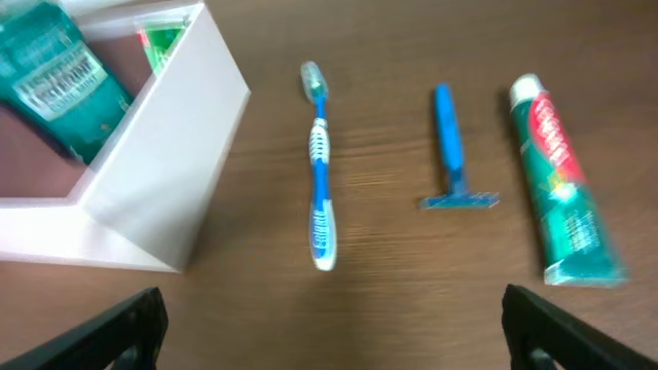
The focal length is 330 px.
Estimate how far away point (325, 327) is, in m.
0.194
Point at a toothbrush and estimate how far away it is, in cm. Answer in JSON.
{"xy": [323, 222], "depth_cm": 22.1}
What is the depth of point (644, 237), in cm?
18.2
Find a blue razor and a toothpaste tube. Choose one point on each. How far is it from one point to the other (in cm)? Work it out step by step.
Blue razor: pixel (458, 199), depth ≈ 21.0 cm
Toothpaste tube: pixel (583, 262), depth ≈ 17.4 cm
Offset across the image ≈ 6.1 cm
Depth offset = 21.0 - 17.4 = 3.6 cm
Total distance = √(offset across the image² + depth offset²) = √(6.1² + 3.6²) = 7.1 cm
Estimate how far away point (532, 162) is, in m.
0.210
